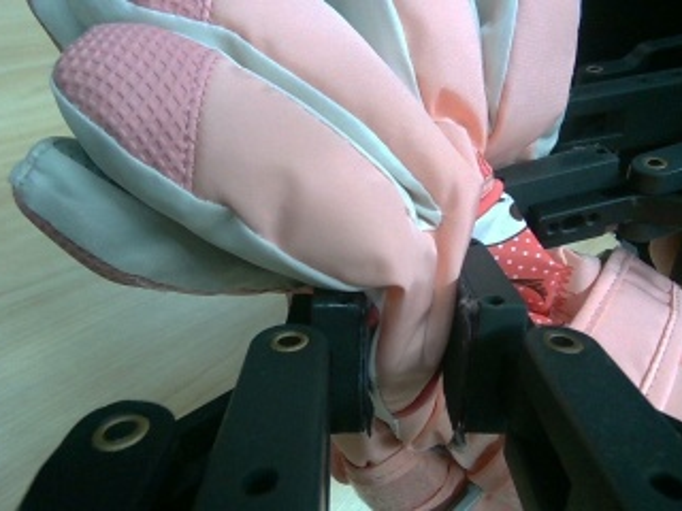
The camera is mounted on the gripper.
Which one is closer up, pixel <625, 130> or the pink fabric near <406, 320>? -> The pink fabric near <406, 320>.
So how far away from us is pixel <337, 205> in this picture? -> Somewhere near 7.3 centimeters.
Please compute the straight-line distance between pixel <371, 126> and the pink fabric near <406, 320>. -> They're about 3.4 centimeters apart.
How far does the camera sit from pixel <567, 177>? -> Close to 9.3 centimeters.
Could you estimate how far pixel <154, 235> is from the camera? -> Depth: 7.7 centimeters.
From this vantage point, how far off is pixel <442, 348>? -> Around 8.8 centimeters.
